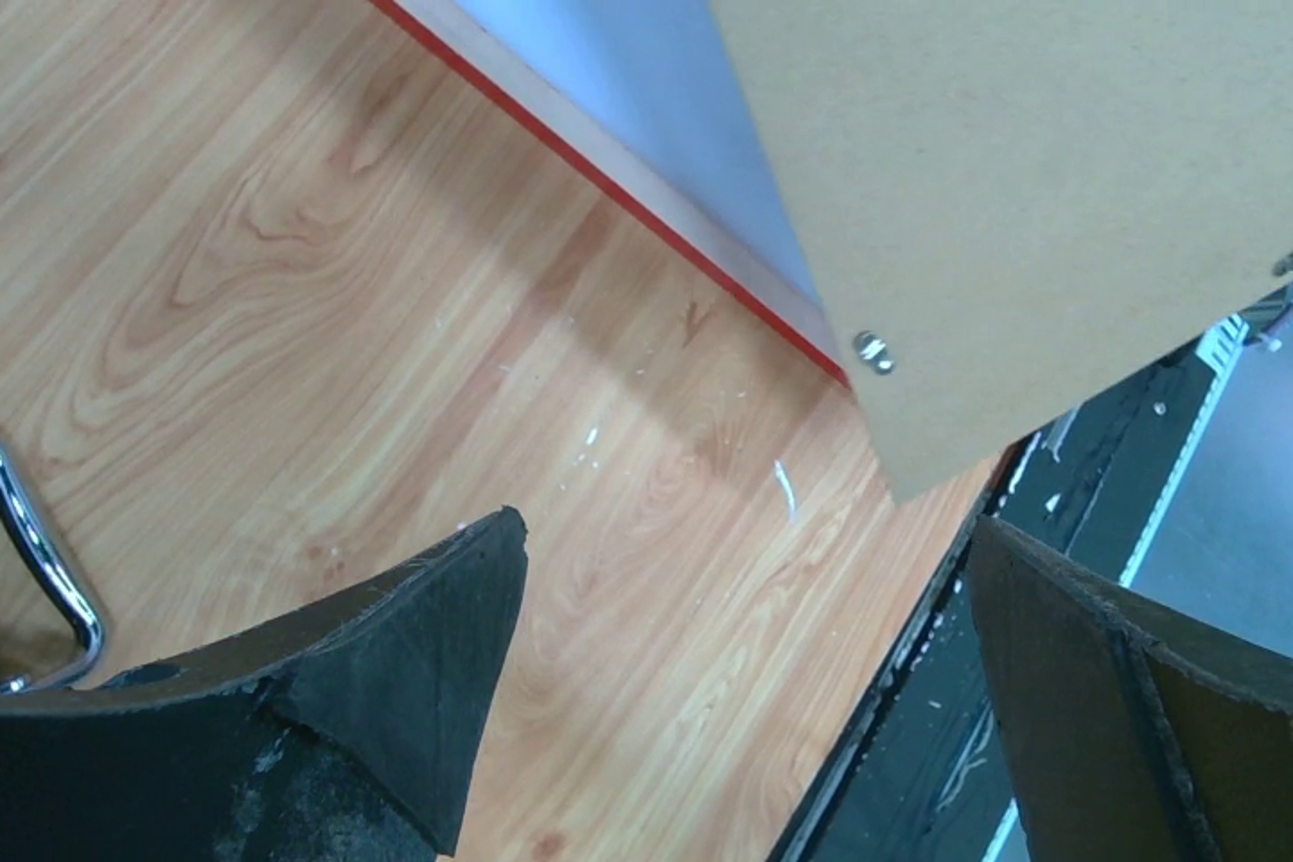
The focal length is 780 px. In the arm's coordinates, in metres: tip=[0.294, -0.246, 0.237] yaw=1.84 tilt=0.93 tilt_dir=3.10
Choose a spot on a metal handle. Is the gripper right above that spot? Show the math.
Metal handle: pixel (29, 534)
Going straight down, the gripper lands at: (554, 460)
Offset right in the picture: about -0.187 m
Offset up in the picture: about -0.024 m
Picture right, in the arm's axes = (cos(yaw), sin(yaw)) = (cos(1.84), sin(1.84)) = (-0.266, 0.964)
Picture up, in the arm's axes = (-sin(yaw), cos(yaw)) = (-0.964, -0.266)
Move = offset right * picture right + offset up * picture up = -0.187 * (-0.266, 0.964) + (-0.024) * (-0.964, -0.266) = (0.073, -0.174) m
Target = tip + move = (0.294, -0.246) + (0.073, -0.174) = (0.367, -0.420) m
Distance to move = sqrt(0.073^2 + (-0.174)^2) = 0.189 m
Lined up (within 0.02 m)? 0.189 >= 0.02, so no
